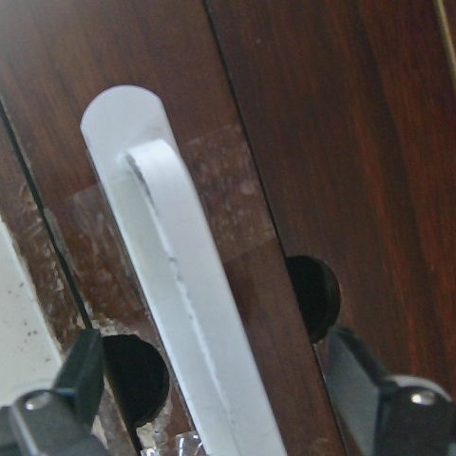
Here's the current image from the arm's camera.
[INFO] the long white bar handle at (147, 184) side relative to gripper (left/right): left
